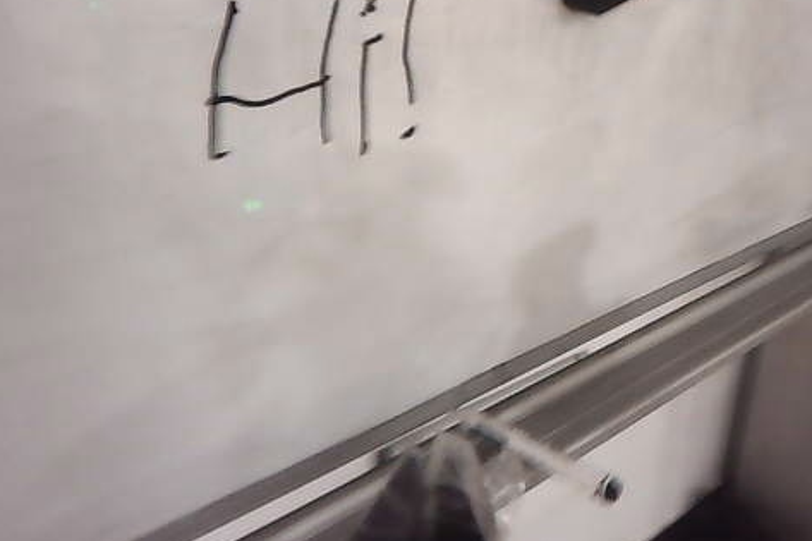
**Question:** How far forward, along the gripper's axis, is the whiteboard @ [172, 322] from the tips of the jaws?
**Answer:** Approximately 23 cm.

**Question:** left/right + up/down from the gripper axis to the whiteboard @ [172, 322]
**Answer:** 15 cm to the left / 17 cm down.

